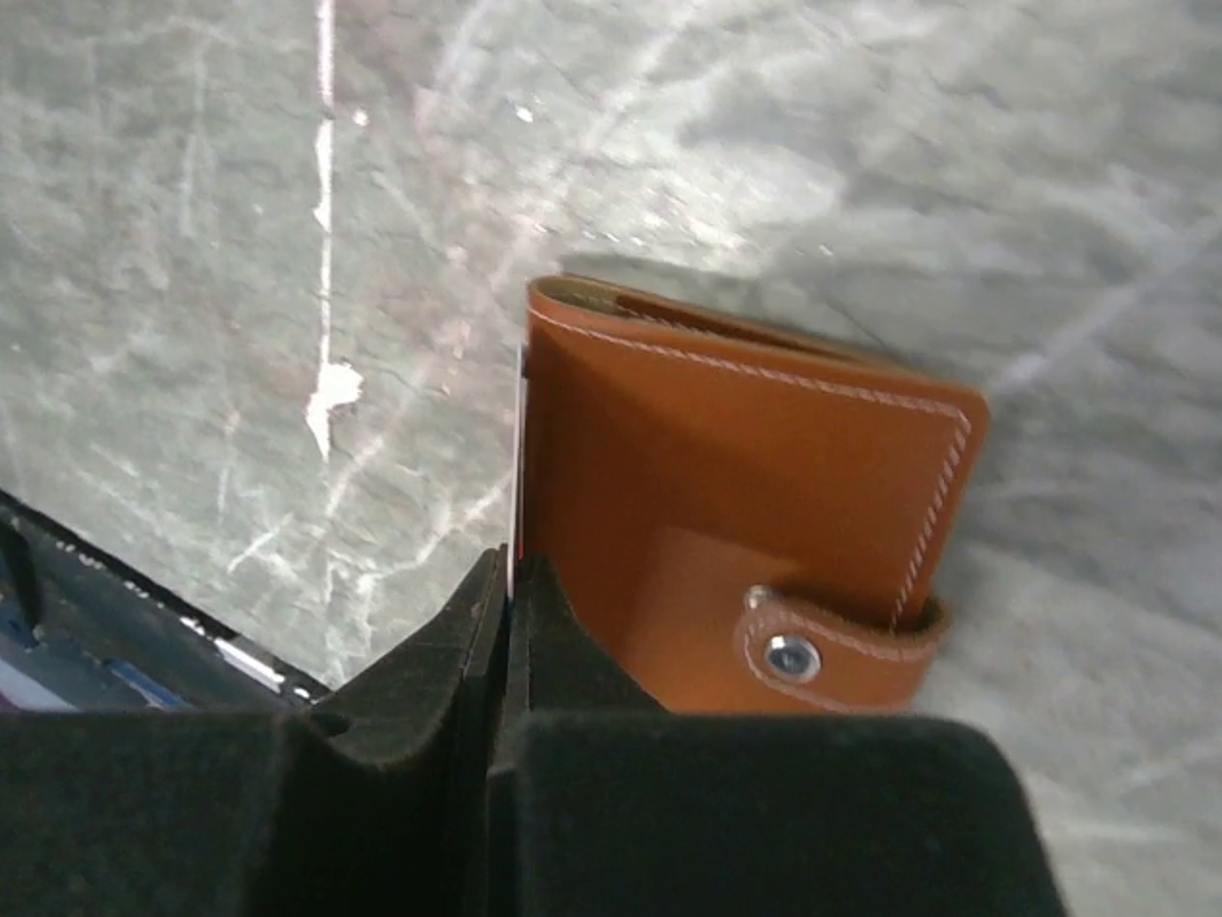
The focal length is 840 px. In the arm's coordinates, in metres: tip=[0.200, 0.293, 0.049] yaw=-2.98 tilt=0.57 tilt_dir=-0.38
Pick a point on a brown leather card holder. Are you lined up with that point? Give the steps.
Brown leather card holder: pixel (746, 458)
Spot straight below the gripper: (561, 513)
Error right in the picture ≈ 0.031 m
Error up in the picture ≈ 0.019 m
Picture right, in the arm's axes = (cos(yaw), sin(yaw)) = (cos(-2.98), sin(-2.98)) = (-0.987, -0.161)
Picture up, in the arm's axes = (-sin(yaw), cos(yaw)) = (0.161, -0.987)
Move = error right × picture right + error up × picture up = 0.031 × (-0.987, -0.161) + 0.019 × (0.161, -0.987) = (-0.028, -0.024) m
Goal = tip + move = (0.200, 0.293) + (-0.028, -0.024) = (0.172, 0.269) m
Distance to move = √((-0.028)² + (-0.024)²) = 0.037 m
Lined up (within 0.02 m)? 0.037 ≥ 0.02, so no
